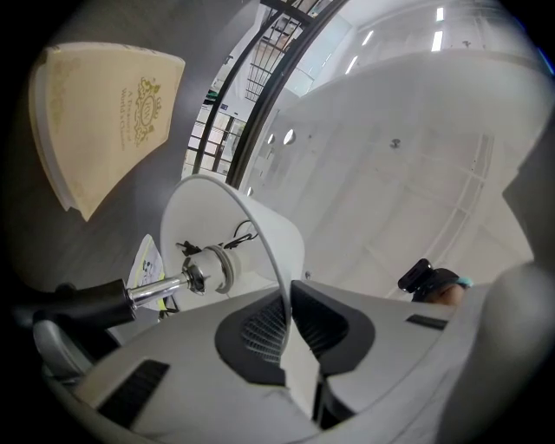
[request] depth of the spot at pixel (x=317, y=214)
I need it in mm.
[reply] 3650 millimeters
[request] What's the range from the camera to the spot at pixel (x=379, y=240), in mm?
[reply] 2097 millimeters
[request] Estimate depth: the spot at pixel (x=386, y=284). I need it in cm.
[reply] 176.3 centimeters
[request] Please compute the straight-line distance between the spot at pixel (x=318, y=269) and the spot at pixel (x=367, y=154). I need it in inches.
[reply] 119.4 inches
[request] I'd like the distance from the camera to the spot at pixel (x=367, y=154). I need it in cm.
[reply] 242.6 centimeters
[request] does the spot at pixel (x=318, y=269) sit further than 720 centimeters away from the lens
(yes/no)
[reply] no
